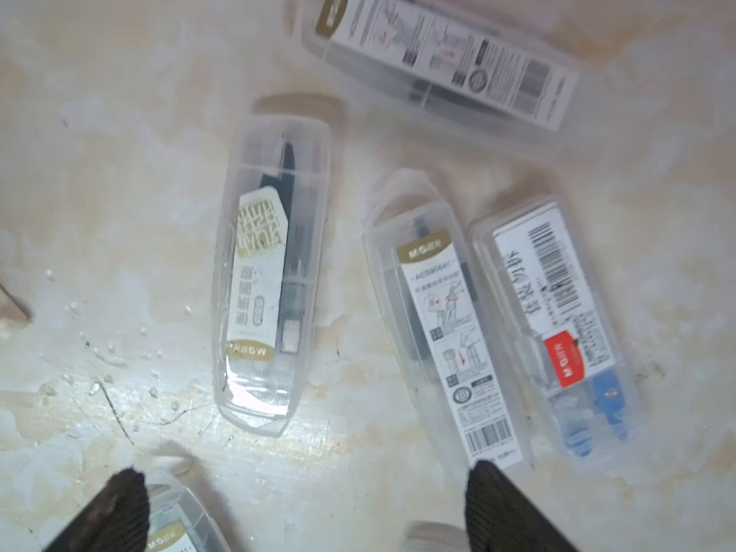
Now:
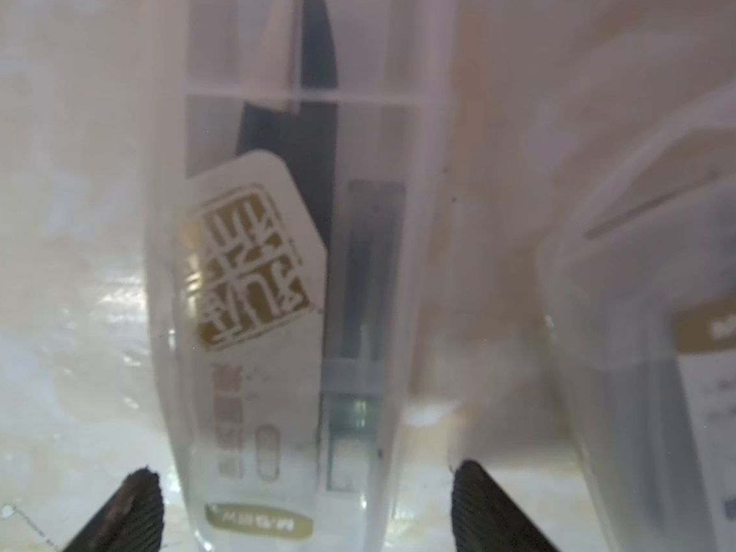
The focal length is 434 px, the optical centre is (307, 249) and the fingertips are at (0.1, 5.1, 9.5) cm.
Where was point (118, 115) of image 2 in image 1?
[211, 175]
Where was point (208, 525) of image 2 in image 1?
[227, 353]
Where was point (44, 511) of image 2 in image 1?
[119, 387]
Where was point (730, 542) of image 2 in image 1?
[437, 354]
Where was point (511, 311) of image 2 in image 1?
[358, 268]
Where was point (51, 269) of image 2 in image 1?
[165, 241]
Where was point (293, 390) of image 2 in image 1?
[272, 279]
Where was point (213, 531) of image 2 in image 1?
[228, 359]
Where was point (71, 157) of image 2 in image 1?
[186, 191]
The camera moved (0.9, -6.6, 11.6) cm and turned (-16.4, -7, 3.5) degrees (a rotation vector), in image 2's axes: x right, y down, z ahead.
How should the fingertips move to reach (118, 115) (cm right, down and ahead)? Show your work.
Same point in image 1: (211, 175)
Lens distortion: small
Without the rotation = (211, 175) rotated by (16.4, 7, -3.5) degrees = (251, 45)
Parallax in x = 251 − 118 = 133 px
Pixels from centre = 251 − 307 = -56 px
Depth = (focal length × move right − pixels from centre × move ahead) ÷ parallax = (434 × 0.9 − (-56) × 11.6) ÷ 133 = (390.6 − (-649.6)) ÷ 133 = 1040.2 ÷ 133 = 7.8 cm
Right of the camera = (x − centre x) × depth ÷ focal length = (118 − 307) × 7.8 ÷ 434 = -3.4 cm
Down from the camera = (y − centre y) × depth ÷ focal length = (115 − 249) × 7.8 ÷ 434 = -2.4 cm
From the fingertips = (right, down, depth) − fingertips = (-3.4, -2.4, 7.8) − (0.1, 5.1, 9.5) = (-3.5, -7.5, -1.7) cm
Would the fingertips close on that exact spot? no
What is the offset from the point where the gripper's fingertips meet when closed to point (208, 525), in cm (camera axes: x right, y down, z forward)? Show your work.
Same point in image 1: (227, 353)
Lens distortion: small
Without the rotation = (227, 353) rotated by (16.4, 7, -3.5) degrees = (285, 229)
Parallax in y = 229 − 525 = -296 px
Pixels from centre = 229 − 249 = -20 px
Depth = (focal length × move down − pixels from centre × move ahead) ÷ parallax = (434 × (-6.6) − (-20) × 11.6) ÷ (-296) = (-2864.4 − (-232)) ÷ (-296) = -2632.4 ÷ (-296) = 8.9 cm
Right of the camera ≈ -2.0 cm
Down from the camera ≈ 5.3 cm
From the fingertips = (right, down, depth) − fingertips = (-2.0, 5.3, 8.9) − (0.1, 5.1, 9.5) = (-2.1, 0.2, -0.6) cm
Would the fingertips close on that exact spot? maybe
